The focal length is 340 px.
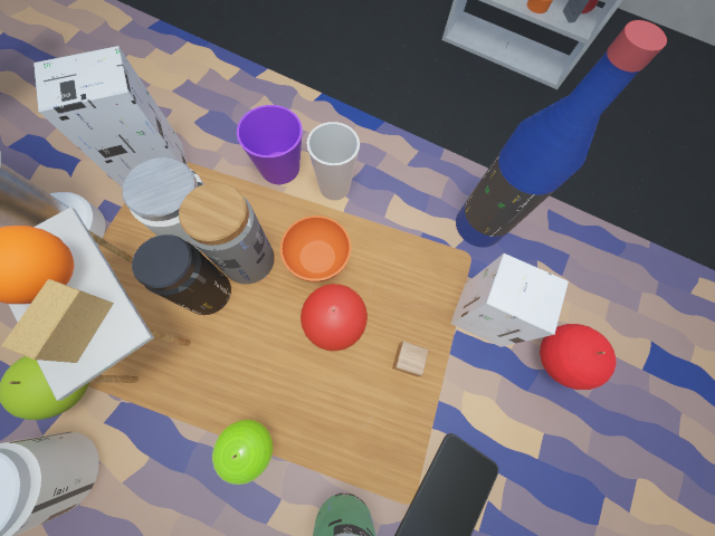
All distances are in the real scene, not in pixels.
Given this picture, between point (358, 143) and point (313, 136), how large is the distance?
6.1 cm

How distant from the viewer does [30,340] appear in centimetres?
27.2

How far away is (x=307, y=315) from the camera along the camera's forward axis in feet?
1.30

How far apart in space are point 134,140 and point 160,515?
0.45m

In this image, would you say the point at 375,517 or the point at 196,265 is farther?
the point at 375,517

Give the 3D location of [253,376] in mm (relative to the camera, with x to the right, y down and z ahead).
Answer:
(-135, 141, 434)

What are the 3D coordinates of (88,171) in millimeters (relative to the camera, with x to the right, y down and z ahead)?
(-416, -149, 520)

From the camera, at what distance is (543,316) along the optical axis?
35.1cm

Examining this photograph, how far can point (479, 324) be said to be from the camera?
41.8cm

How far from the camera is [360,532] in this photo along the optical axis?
0.29m

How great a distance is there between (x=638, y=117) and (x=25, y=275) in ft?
7.04

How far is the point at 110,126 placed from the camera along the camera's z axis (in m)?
0.40

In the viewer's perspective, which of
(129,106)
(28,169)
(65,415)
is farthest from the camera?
(28,169)

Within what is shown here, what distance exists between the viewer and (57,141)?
21.06 inches

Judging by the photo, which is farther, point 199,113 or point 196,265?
point 199,113

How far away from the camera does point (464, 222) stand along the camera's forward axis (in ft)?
1.61

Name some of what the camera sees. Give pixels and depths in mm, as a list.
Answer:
- box (58, 324): 279 mm
- jar (227, 231): 336 mm
- bottle (553, 141): 315 mm

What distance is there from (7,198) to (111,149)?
11.8 cm
